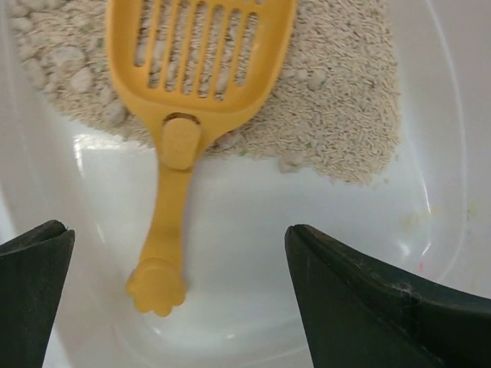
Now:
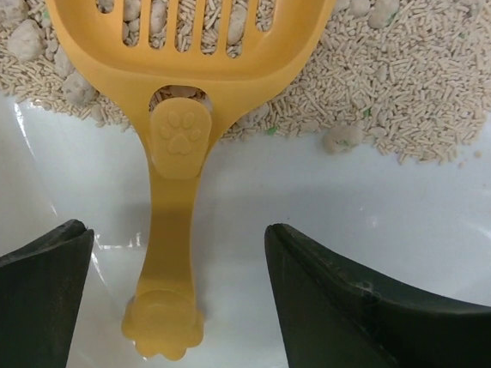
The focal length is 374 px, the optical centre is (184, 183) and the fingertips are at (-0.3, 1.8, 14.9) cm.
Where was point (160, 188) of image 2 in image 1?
[165, 178]
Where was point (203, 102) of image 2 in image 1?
[196, 124]
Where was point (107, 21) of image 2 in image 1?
[138, 72]
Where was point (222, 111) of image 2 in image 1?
[209, 131]
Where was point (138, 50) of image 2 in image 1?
[157, 91]
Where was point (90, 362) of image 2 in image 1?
[100, 309]
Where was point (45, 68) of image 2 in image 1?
[92, 98]
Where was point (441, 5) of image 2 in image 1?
[353, 79]
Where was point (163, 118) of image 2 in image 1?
[171, 129]
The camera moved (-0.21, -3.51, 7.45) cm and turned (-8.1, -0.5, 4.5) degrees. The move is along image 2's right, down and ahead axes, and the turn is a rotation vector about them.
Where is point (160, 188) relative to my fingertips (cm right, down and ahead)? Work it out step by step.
Match in image 1: (165, 178)
Lens distortion: small
Without the rotation = (165, 178) rotated by (8.1, 0.5, -4.5) degrees = (166, 126)
Disparity in y = 126 - 188 = -62 px
Pixels from centre = 126 - 183 = -57 px
Depth = (focal length × move down - pixels from centre × move ahead) / disparity = (374 × (-3.51) - (-57) × 7.45) / (-62) = (-1312.74 - (-424.65)) / (-62) = -888.09 / (-62) = 14.3 cm
Right of the camera = (x - centre x) × depth / focal length = (160 - 184) × 14.3 / 374 = -0.9 cm
Down from the camera = (y - centre y) × depth / focal length = (188 - 183) × 14.3 / 374 = 0.2 cm
From the fingertips = (right, down, depth) - fingertips = (-0.9, 0.2, 14.3) - (-0.3, 1.8, 14.9) = (-0.6, -1.6, -0.6) cm
Would closing now pinch that exact spot? maybe
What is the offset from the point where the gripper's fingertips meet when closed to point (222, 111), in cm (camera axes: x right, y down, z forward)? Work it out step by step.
Match in image 1: (209, 131)
Lens distortion: small
Without the rotation = (209, 131) rotated by (8.1, 0.5, -4.5) degrees = (207, 74)
Disparity in y = 74 - 111 = -37 px
Pixels from centre = 74 - 183 = -109 px
Depth = (focal length × move down - pixels from centre × move ahead) / disparity = (374 × (-3.51) - (-109) × 7.45) / (-37) = (-1312.74 - (-812.05)) / (-37) = -500.69 / (-37) = 13.5 cm
Right of the camera = (x - centre x) × depth / focal length = (222 - 184) × 13.5 / 374 = 1.4 cm
Down from the camera = (y - centre y) × depth / focal length = (111 - 183) × 13.5 / 374 = -2.6 cm
From the fingertips = (right, down, depth) - fingertips = (1.4, -2.6, 13.5) - (-0.3, 1.8, 14.9) = (1.7, -4.4, -1.4) cm
Would closing now pinch that exact spot? no
